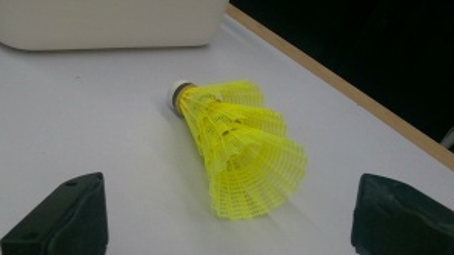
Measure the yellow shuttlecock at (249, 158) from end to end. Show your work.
Physical size ≈ 10.0 cm
Endpoints: (219, 82), (270, 209)
Size in the image = √((270 − 219)² + (209 − 82)²) = 137 px
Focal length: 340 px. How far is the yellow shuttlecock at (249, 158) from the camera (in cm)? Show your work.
Depth = focal length × physical size ÷ size in the image = 340 × 10.0 ÷ 137 = 24.8 cm
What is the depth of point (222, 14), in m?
0.375
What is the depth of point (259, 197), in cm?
23.2
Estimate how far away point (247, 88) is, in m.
0.248
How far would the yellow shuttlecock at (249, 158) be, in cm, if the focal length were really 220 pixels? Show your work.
Depth = focal length × physical size ÷ size in the image = 220 × 10.0 ÷ 137 = 16.1 cm
